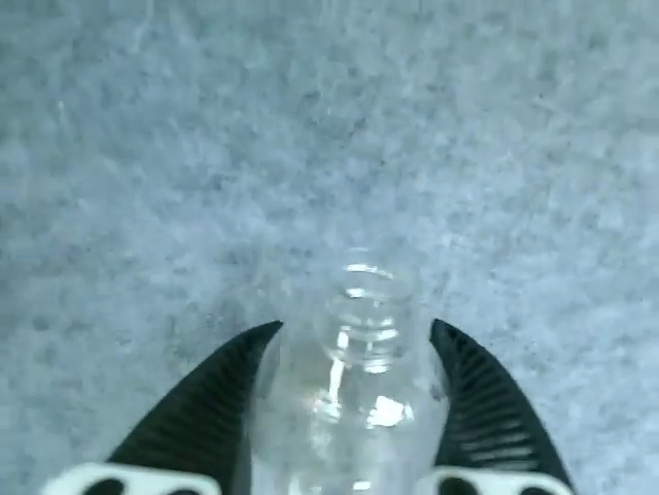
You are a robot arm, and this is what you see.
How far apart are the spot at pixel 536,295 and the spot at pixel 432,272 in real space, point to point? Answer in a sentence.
In the real scene, the spot at pixel 536,295 and the spot at pixel 432,272 are separated by 32 mm, point to point.
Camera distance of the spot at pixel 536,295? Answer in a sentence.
The spot at pixel 536,295 has a depth from the camera of 138 mm.
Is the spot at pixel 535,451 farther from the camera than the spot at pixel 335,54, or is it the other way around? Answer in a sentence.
Comparing the spot at pixel 335,54 and the spot at pixel 535,451, the more distant object is the spot at pixel 335,54.
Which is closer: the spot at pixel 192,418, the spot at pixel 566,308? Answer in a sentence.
In the depth comparison of the spot at pixel 192,418 and the spot at pixel 566,308, the closer one is the spot at pixel 192,418.
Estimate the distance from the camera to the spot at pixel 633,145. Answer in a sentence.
Relative to the camera, the spot at pixel 633,145 sits at a depth of 120 mm.
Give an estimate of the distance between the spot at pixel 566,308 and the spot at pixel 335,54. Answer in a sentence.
From the spot at pixel 566,308 to the spot at pixel 335,54 it is 99 mm.
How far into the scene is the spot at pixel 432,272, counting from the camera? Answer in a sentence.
Relative to the camera, the spot at pixel 432,272 sits at a depth of 136 mm.
